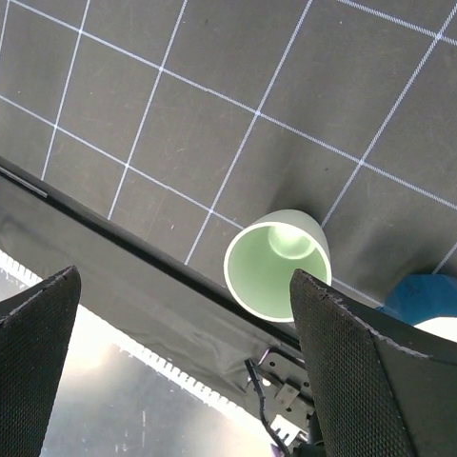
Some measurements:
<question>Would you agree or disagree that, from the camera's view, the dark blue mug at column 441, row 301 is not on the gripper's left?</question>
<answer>agree</answer>
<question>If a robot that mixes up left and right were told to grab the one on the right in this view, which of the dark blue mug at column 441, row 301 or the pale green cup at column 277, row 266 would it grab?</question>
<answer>the pale green cup</answer>
